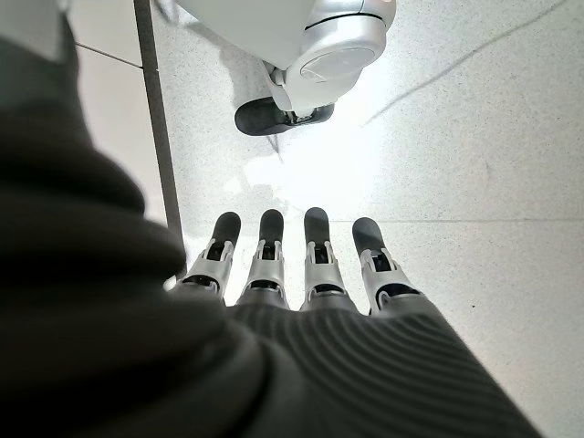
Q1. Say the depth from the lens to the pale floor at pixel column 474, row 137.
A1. 50.3 centimeters.

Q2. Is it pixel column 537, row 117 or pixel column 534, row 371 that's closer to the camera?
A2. Pixel column 537, row 117.

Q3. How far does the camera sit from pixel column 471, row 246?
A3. 54.9 centimeters.

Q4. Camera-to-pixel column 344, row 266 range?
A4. 59.9 centimeters.

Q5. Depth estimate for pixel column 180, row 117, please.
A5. 54.4 centimeters.

